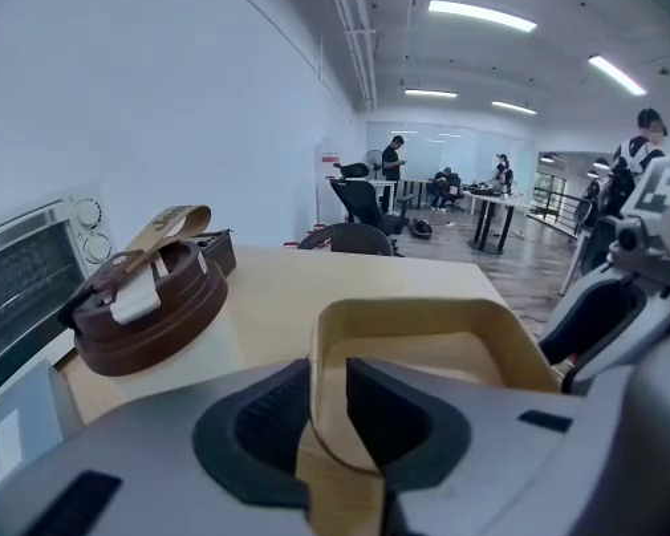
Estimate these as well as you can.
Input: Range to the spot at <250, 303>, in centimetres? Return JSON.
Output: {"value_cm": 36.4}
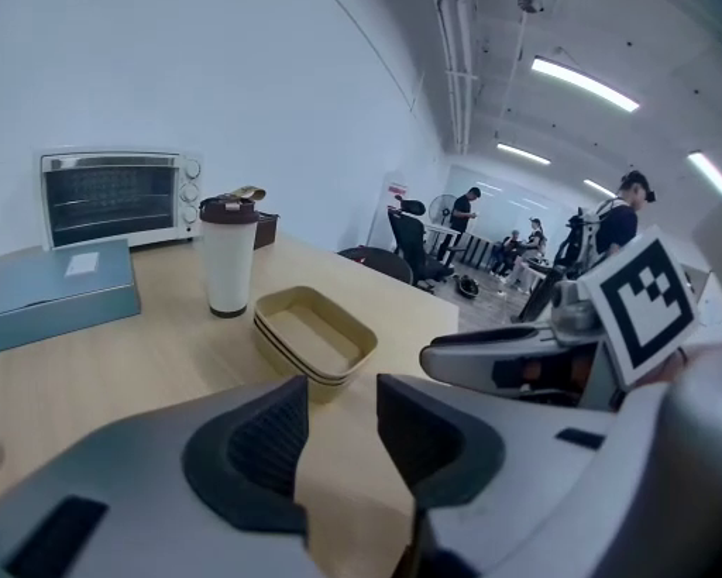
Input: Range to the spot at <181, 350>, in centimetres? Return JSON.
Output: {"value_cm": 23.4}
